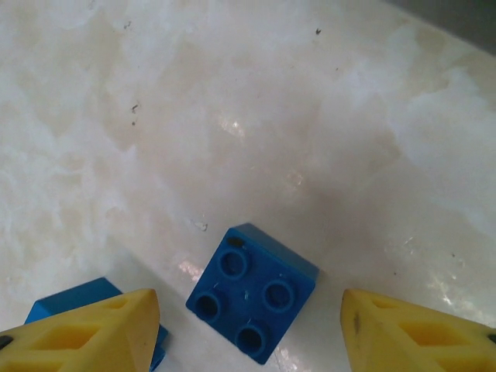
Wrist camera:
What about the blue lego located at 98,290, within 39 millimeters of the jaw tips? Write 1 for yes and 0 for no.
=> 0
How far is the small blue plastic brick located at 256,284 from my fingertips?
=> Approximately 7 millimeters.
